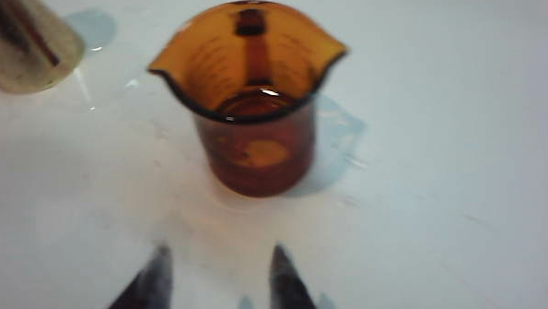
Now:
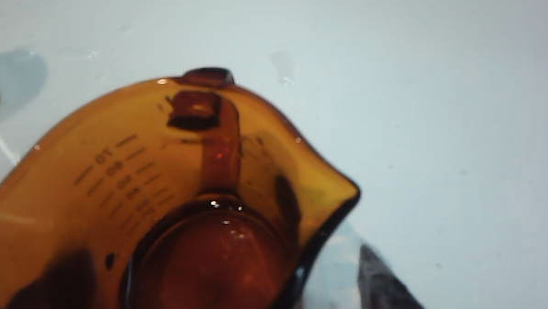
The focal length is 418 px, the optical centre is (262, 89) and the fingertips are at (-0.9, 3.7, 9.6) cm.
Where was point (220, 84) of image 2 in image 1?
[263, 5]
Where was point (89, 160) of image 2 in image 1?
[197, 47]
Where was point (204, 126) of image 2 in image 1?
[253, 33]
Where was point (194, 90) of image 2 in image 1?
[248, 9]
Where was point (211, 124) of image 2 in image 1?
[257, 31]
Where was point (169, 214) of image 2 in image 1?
[230, 97]
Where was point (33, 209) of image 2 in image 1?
[176, 69]
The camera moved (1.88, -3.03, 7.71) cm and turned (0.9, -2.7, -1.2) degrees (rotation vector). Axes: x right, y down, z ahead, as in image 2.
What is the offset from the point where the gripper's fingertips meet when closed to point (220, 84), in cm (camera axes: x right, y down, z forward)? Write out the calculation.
In image 1: (263, 5)
Lens distortion: small
Without the rotation = (263, 5) rotated by (-0.9, 2.7, 1.2) degrees = (284, 12)
Disparity in y = 12 − 84 = -72 px
Pixels from centre = 12 − 89 = -77 px
Depth = (focal length × move down − pixels from centre × move ahead) / disparity = (418 × (-3.03) − (-77) × 7.71) / (-72) = (-1266.54 − (-593.67)) / (-72) = -672.87 / (-72) = 9.3 cm
Right of the camera = (x − centre x) × depth / focal length = (220 − 262) × 9.3 / 418 = -0.9 cm
Down from the camera = (y − centre y) × depth / focal length = (84 − 89) × 9.3 / 418 = -0.1 cm
From the fingertips = (right, down, depth) − fingertips = (-0.9, -0.1, 9.3) − (-0.9, 3.7, 9.6) = (0.0, -3.8, -0.3) cm
Would closing now pinch that exact spot? no
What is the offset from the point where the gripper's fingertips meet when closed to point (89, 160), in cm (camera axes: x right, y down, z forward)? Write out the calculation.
In image 1: (197, 47)
Lens distortion: small
Without the rotation = (197, 47) rotated by (-0.9, 2.7, 1.2) degrees = (218, 53)
Disparity in x = 218 − 89 = 129 px
Pixels from centre = 218 − 262 = -44 px
Depth = (focal length × move right − pixels from centre × move ahead) / disparity = (418 × 1.88 − (-44) × 7.71) / 129 = (785.84 − (-339.24)) / 129 = 1125.08 / 129 = 8.7 cm
Right of the camera = (x − centre x) × depth / focal length = (89 − 262) × 8.7 / 418 = -3.6 cm
Down from the camera = (y − centre y) × depth / focal length = (160 − 89) × 8.7 / 418 = 1.5 cm
From the fingertips = (right, down, depth) − fingertips = (-3.6, 1.5, 8.7) − (-0.9, 3.7, 9.6) = (-2.7, -2.2, -0.9) cm
Would closing now pinch that exact spot? no
